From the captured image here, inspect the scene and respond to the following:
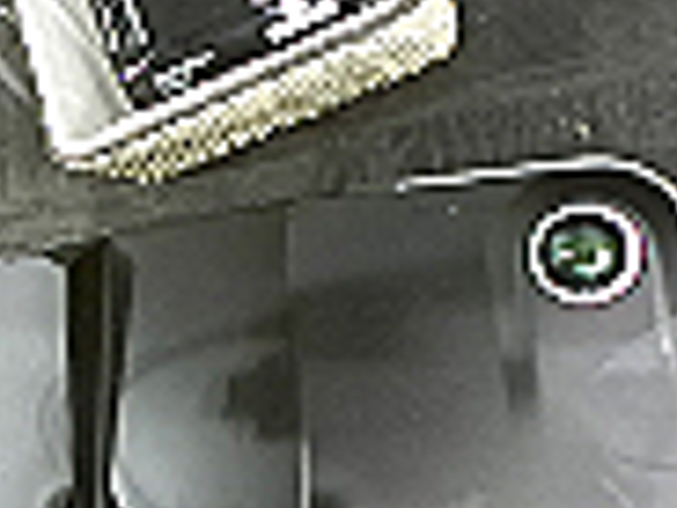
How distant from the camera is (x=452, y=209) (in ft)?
1.293

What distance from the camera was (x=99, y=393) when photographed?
0.489 meters

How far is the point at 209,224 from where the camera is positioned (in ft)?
1.642

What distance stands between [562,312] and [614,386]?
4.4 centimetres

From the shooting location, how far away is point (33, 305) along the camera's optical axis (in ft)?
1.607

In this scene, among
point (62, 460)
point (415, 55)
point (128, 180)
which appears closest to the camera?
point (62, 460)

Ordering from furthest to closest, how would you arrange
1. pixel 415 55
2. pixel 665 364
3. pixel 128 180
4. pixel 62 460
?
1. pixel 128 180
2. pixel 415 55
3. pixel 62 460
4. pixel 665 364

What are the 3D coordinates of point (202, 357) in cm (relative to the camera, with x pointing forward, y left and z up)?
(47.5, 10.3, -7.8)

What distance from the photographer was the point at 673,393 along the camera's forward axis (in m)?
0.344

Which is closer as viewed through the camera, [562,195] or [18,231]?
[562,195]

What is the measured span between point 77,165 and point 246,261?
0.803 ft

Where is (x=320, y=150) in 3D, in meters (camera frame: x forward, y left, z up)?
(0.699, 0.022, 0.111)

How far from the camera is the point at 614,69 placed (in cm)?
61.8

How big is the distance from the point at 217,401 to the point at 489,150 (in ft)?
1.193

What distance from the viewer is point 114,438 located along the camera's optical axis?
484 millimetres

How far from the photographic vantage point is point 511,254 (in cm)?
37.8

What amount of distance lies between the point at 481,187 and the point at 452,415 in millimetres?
133

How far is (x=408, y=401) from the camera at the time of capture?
0.388m

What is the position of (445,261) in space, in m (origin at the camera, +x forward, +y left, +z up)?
(0.391, -0.061, -0.004)

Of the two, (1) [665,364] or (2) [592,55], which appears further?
(2) [592,55]

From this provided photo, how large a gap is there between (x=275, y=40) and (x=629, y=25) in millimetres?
314

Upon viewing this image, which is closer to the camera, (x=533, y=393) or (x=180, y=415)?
(x=533, y=393)

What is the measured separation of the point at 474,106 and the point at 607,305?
0.342 m
